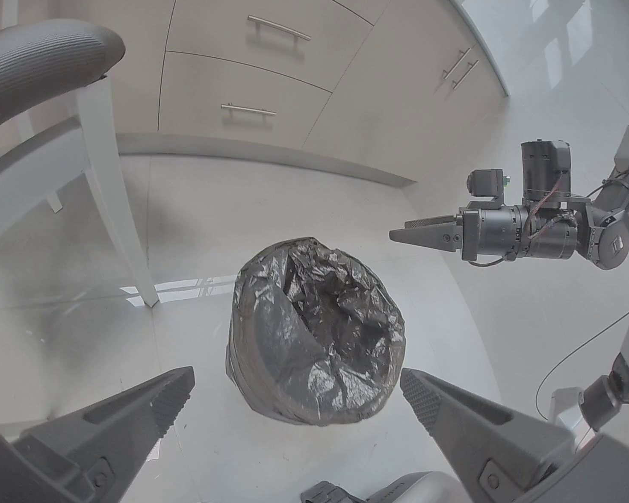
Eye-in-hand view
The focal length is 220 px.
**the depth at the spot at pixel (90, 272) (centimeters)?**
About 32.7 cm.

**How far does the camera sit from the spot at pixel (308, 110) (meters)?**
About 0.605 m.

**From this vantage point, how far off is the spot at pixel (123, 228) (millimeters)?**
About 186 mm.

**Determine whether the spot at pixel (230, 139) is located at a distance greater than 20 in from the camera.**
Yep.

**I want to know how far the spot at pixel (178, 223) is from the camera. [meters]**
About 0.496 m.

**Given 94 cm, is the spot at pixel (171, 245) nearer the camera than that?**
Yep.

